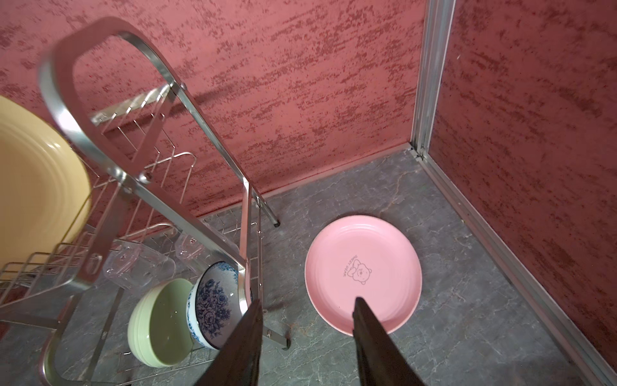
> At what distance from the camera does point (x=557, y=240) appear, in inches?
12 in.
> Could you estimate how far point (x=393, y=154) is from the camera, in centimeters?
55 cm.
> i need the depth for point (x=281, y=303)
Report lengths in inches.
16 in.
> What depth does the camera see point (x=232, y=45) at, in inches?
14 in.
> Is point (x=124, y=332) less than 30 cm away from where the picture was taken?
No.
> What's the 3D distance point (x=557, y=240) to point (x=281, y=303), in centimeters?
44 cm.
